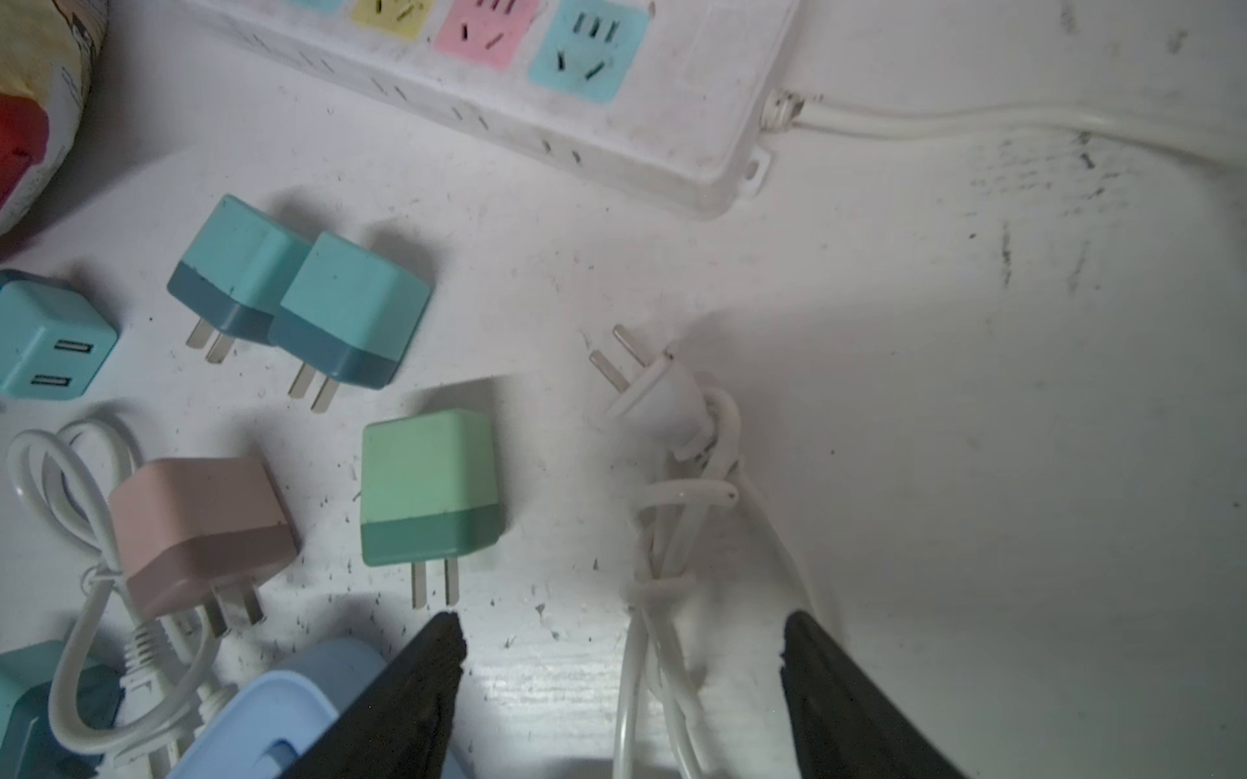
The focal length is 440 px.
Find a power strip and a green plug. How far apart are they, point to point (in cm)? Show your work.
Power strip: pixel (625, 90), depth ≈ 14.7 cm
Green plug: pixel (430, 509), depth ≈ 14.5 cm
Gap across the image ≈ 14.6 cm
Depth gap = 14.7 − 14.5 = 0.2 cm
Straight-line distance = √(gap across the image² + depth gap²) = √(14.6² + 0.2²) = 14.6 cm
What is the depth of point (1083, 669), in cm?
12.6
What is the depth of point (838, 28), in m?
0.164
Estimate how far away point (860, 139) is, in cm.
15.8
